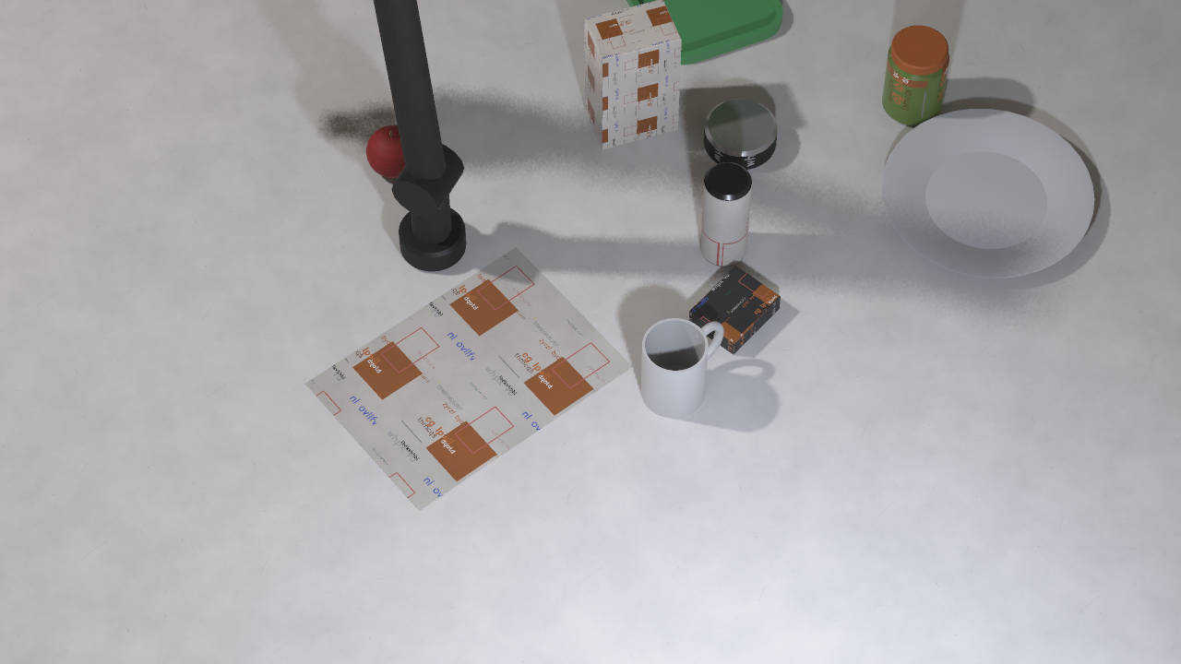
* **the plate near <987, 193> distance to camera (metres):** 3.37
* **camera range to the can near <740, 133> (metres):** 3.38
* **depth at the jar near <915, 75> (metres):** 3.35
